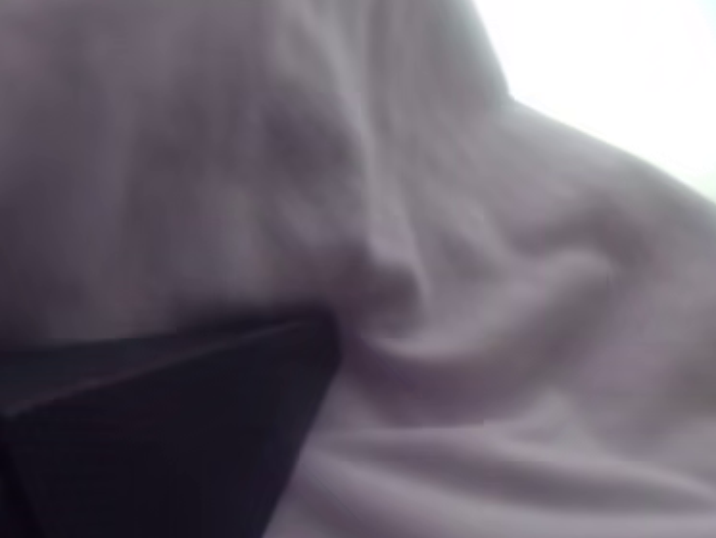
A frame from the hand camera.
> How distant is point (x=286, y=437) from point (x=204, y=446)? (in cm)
2.5 centimetres
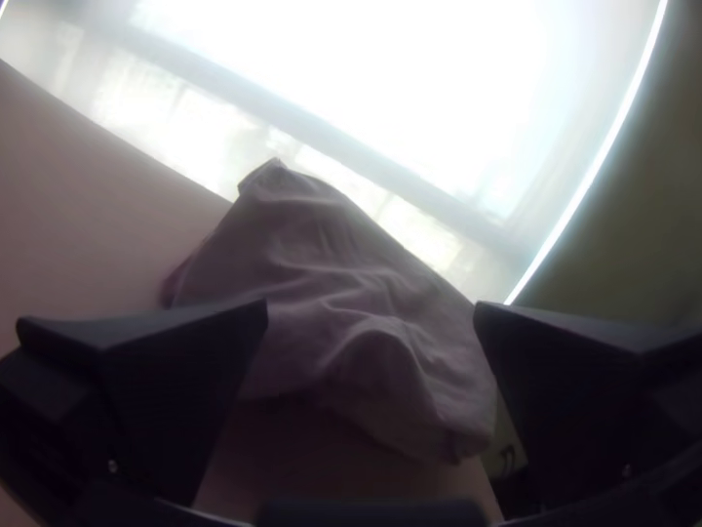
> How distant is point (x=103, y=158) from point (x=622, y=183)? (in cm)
112.7 centimetres
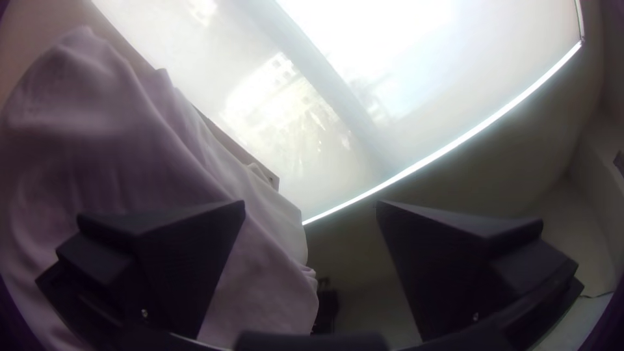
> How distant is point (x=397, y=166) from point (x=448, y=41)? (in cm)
37.3 centimetres
